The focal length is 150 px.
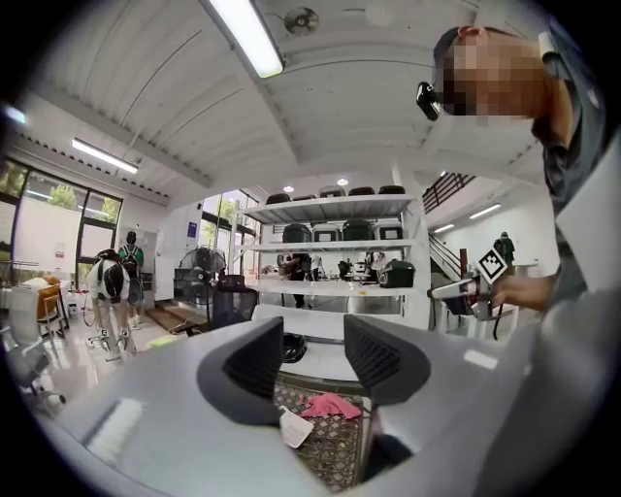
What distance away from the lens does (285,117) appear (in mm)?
1354

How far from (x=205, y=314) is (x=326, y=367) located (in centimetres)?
249.6

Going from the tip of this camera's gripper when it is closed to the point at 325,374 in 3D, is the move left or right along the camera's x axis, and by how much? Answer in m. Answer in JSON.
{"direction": "right", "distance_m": 0.113}

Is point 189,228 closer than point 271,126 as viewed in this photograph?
No

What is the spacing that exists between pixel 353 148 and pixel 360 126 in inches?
14.82

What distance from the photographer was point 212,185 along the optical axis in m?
2.449

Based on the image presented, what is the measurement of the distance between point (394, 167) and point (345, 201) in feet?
3.868

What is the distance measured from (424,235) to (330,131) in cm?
163.9

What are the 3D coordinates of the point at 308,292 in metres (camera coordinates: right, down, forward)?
(-0.044, 0.420, 1.266)

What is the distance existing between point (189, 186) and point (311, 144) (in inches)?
110.63

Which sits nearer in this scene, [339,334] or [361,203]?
[339,334]

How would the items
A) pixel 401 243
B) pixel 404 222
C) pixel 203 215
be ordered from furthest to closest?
pixel 203 215 > pixel 404 222 > pixel 401 243

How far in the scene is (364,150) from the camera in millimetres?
1840

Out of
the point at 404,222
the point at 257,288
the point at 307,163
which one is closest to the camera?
the point at 257,288

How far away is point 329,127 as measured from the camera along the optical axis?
1.520 metres

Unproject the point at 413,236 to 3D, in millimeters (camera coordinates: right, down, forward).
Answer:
(1035, -97, 1324)

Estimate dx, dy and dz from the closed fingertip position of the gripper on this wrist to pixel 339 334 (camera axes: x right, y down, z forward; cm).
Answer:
(22.8, 74.8, 107.7)

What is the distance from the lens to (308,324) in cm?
138.6

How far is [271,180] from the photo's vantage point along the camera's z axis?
2.154m

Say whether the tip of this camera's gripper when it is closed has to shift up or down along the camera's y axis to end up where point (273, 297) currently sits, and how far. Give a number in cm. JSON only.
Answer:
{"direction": "down", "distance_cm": 116.7}

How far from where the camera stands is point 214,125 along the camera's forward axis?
4.235ft

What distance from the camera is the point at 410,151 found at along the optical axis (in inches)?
65.78

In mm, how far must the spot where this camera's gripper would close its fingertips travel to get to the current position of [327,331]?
1368

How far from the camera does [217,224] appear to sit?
499.9cm

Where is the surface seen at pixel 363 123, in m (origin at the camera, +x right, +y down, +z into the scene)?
(0.614, -1.490, 1.419)

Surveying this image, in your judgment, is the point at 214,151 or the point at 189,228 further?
the point at 189,228

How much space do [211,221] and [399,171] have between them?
18.803ft
